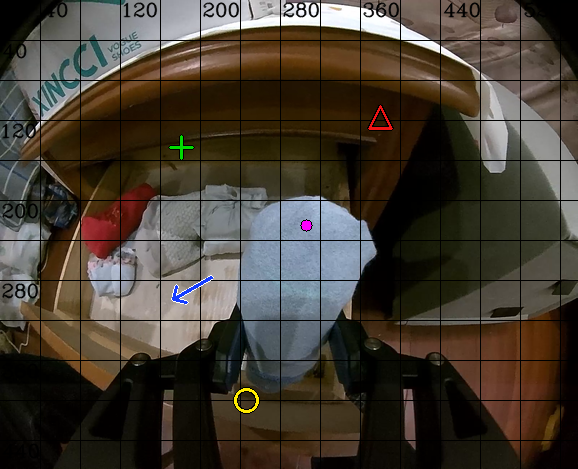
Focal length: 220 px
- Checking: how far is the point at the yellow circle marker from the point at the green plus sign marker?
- 32.2 centimetres
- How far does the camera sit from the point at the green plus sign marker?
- 27.9 centimetres
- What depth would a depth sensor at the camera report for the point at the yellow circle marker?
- 12.6 centimetres
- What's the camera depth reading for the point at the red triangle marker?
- 12.0 centimetres
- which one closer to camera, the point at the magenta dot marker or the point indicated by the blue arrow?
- the point at the magenta dot marker
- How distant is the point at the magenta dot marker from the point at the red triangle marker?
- 10.3 centimetres
